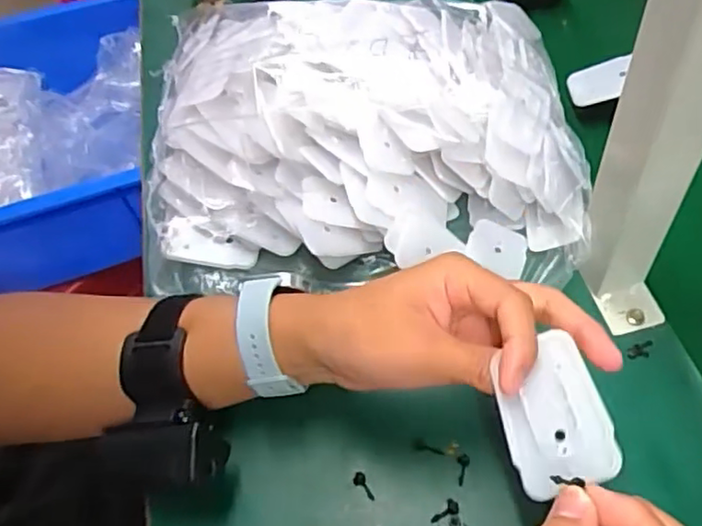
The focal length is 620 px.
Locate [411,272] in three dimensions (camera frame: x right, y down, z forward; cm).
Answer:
(3.3, 0.5, 32.7)

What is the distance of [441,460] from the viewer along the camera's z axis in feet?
1.233

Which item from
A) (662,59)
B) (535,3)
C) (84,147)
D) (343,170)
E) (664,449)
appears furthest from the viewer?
(84,147)

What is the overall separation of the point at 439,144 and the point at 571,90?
0.173 m

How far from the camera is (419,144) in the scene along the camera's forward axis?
43.1 cm

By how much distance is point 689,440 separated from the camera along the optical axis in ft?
1.174

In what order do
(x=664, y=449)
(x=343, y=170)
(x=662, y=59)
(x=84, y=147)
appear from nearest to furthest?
(x=662, y=59) → (x=664, y=449) → (x=343, y=170) → (x=84, y=147)

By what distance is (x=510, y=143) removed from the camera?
1.384ft

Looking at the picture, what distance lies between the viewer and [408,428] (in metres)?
0.389

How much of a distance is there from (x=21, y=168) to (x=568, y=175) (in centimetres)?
69.2

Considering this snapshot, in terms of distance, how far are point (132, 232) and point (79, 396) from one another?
0.408 m

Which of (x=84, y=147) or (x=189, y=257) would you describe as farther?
(x=84, y=147)

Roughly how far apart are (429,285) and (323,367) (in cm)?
7.6

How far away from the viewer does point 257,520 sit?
0.379 meters

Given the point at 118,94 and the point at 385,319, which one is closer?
the point at 385,319

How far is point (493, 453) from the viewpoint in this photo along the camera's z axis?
36.9 cm

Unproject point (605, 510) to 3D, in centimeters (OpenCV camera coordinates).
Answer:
(9.8, 9.5, 23.3)

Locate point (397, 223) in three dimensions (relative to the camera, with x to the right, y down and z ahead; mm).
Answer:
(33, -28, 429)

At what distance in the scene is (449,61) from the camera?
17.50 inches

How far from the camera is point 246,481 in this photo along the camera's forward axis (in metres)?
0.390

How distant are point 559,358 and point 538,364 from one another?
1.0 centimetres

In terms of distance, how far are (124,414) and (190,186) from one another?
0.567ft
